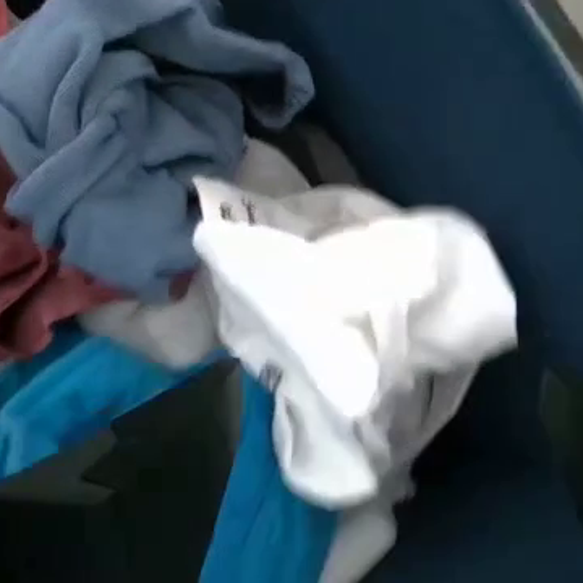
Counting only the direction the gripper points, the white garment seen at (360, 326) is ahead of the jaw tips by 0.058 m.
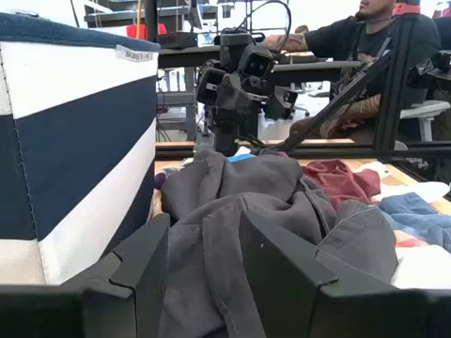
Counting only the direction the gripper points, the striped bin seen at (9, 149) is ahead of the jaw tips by 0.032 m.
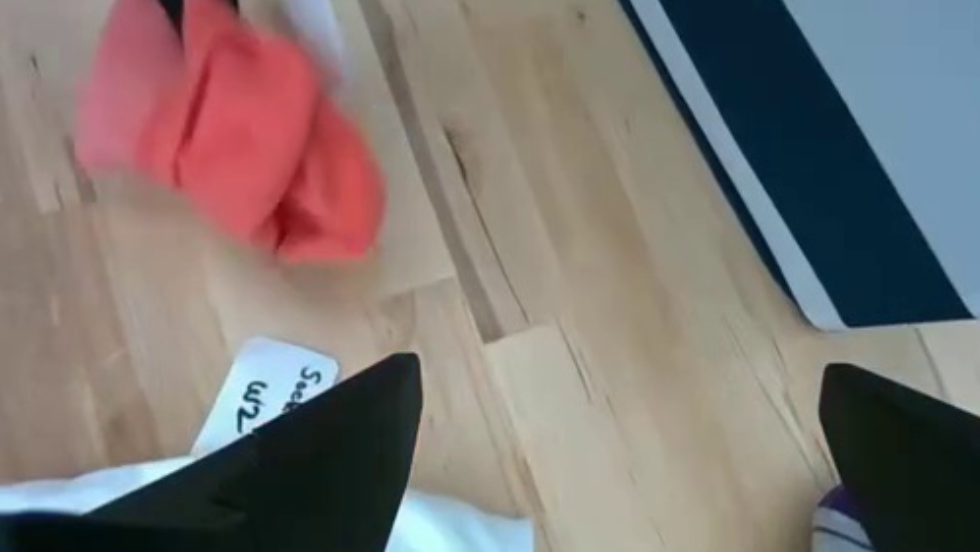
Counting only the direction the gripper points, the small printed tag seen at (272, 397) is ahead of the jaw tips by 0.105 m.
